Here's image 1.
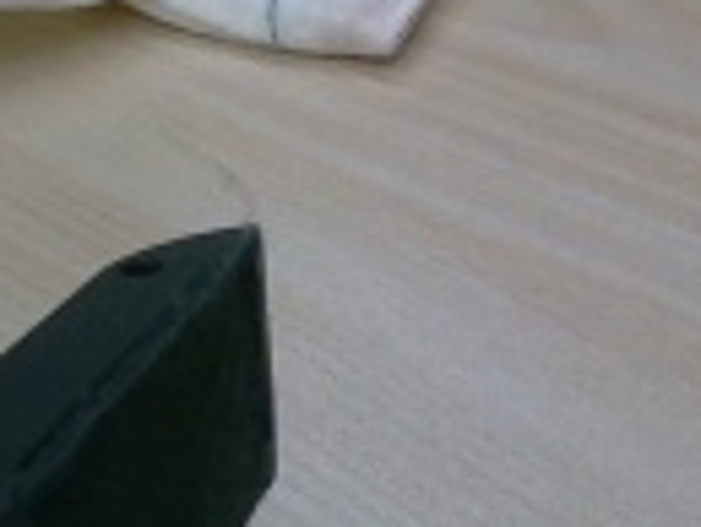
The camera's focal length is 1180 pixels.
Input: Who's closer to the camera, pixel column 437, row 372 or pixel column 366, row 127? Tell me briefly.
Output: Going with pixel column 437, row 372.
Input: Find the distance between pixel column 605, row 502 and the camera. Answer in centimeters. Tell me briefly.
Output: Pixel column 605, row 502 sits about 14.8 cm away.
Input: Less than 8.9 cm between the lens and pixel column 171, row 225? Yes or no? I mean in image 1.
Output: no
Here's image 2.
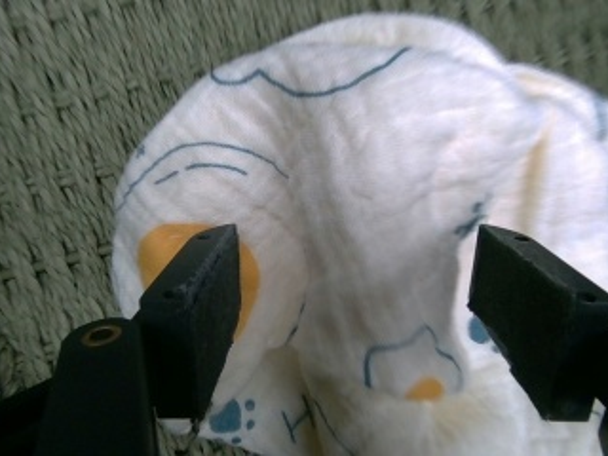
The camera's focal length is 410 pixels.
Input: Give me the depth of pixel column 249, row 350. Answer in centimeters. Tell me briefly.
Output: Roughly 10.6 cm from the viewpoint.
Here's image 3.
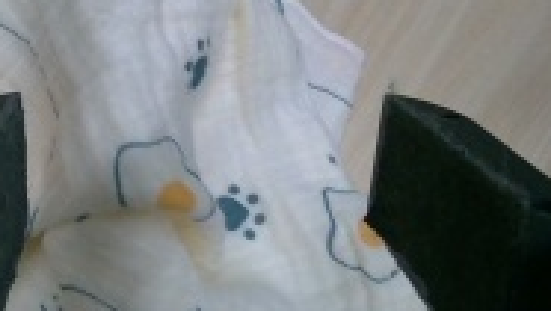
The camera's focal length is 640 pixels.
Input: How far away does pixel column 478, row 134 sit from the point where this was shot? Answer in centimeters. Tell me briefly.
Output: The depth is 9.4 cm.
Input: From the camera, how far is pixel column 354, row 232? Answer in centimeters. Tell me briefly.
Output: Close to 19.0 cm.
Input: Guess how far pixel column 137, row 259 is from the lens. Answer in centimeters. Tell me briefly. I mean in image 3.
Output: Looks like 14.0 cm.
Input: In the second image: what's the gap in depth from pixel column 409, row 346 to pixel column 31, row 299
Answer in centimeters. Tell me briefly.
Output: It's 3.2 cm deeper.
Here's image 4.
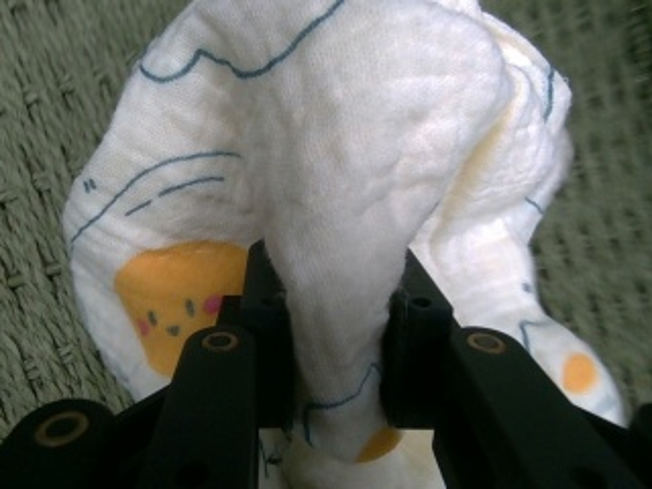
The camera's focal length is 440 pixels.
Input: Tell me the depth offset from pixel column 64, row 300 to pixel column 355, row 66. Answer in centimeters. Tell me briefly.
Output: About -5.7 cm.
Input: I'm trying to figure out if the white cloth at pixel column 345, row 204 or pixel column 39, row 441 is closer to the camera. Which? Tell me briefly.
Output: Pixel column 39, row 441 is closest.
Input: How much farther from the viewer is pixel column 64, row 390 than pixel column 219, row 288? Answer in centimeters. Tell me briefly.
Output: 2.9 cm farther.
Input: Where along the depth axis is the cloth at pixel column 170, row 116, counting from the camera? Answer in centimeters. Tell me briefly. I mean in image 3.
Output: Around 14.5 cm.
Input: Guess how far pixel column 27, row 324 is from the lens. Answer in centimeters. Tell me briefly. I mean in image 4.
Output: 12.5 cm from the camera.
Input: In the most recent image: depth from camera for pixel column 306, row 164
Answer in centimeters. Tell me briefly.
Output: Close to 7.4 cm.
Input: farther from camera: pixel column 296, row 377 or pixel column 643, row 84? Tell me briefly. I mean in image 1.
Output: Pixel column 643, row 84 is farther.
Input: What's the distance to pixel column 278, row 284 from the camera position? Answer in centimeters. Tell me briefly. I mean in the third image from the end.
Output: That's 10.0 cm.
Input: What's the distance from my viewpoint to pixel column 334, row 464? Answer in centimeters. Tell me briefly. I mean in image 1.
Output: Roughly 15.6 cm from the viewpoint.
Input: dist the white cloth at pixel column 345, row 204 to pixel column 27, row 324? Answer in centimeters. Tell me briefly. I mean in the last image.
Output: 11.1 cm
